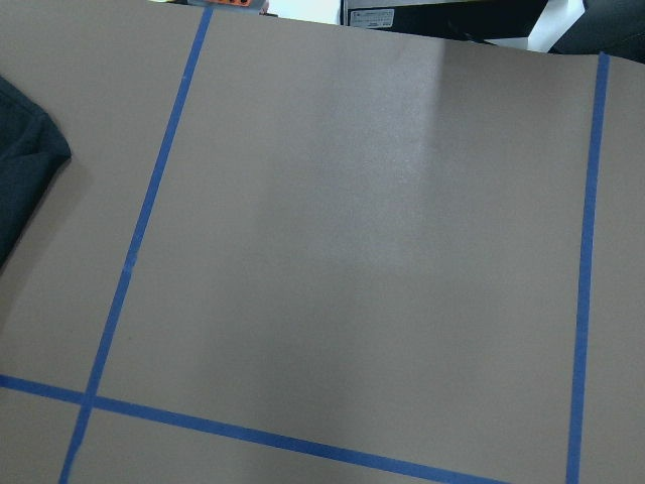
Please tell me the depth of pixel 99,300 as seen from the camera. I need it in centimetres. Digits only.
41.9
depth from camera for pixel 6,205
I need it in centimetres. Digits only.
43.7
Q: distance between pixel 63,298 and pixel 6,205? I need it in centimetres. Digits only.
10.8
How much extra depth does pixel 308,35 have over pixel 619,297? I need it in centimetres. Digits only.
7.9
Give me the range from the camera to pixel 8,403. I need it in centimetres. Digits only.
39.9
